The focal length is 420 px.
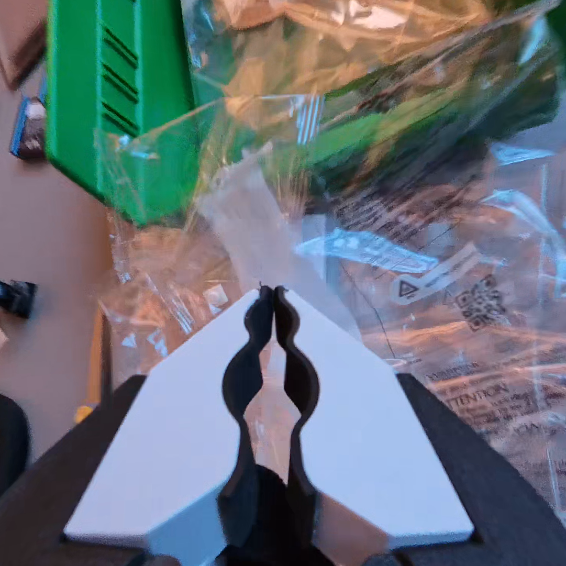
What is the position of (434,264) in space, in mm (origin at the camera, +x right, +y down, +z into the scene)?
(64, -6, 183)

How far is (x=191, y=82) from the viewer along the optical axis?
0.30 m

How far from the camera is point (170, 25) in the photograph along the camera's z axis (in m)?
0.31

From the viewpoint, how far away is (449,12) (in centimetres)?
21.8

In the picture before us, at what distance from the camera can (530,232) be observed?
18.2 centimetres

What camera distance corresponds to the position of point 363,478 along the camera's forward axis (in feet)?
0.23

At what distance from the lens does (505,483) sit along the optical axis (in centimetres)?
6.9

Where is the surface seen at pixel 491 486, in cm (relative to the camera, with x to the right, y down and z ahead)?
(3.5, 3.5, 6.8)

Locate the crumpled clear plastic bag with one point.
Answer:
(536,325)

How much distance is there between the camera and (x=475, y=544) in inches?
2.31

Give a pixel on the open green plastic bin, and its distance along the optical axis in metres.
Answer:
[123,26], 0.266 metres

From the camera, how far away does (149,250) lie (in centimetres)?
20.4

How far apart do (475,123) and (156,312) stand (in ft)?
0.53
